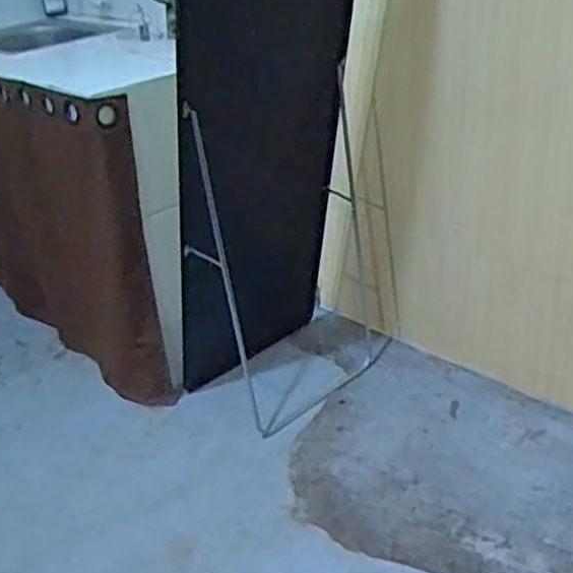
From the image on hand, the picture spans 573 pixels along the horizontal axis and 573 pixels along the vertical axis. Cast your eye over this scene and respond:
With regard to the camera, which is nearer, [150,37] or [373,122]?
[373,122]

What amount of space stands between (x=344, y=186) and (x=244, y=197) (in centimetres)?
31.0

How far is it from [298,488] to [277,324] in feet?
1.72

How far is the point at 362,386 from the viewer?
1.85 m

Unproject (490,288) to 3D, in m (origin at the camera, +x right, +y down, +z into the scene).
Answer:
(0.485, 0.004, 1.723)

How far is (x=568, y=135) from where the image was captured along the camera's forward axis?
1.47 metres

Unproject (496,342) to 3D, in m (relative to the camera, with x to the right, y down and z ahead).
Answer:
(0.507, 0.136, 1.751)

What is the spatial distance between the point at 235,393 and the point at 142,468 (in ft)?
0.95

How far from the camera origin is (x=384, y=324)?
2062 millimetres

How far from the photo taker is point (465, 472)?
60.06 inches

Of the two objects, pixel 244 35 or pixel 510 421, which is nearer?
pixel 244 35

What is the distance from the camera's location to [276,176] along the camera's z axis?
170.1cm

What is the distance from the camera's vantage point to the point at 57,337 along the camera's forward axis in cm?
210.6

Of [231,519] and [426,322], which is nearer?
[231,519]

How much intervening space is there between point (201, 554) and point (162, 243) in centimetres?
66.5

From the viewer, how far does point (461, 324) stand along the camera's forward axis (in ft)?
5.95

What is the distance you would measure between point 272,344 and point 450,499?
690 millimetres

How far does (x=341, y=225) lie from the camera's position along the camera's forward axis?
1974 mm

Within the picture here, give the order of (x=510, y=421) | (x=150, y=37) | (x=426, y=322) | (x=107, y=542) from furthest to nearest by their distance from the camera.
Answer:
(x=150, y=37), (x=426, y=322), (x=510, y=421), (x=107, y=542)

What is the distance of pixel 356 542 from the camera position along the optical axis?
139.4 cm

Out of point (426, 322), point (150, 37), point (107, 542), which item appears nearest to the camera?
point (107, 542)

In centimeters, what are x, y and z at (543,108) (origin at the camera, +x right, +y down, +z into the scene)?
(53.2, -37.0, 149.0)

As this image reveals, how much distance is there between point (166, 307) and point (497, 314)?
793 mm
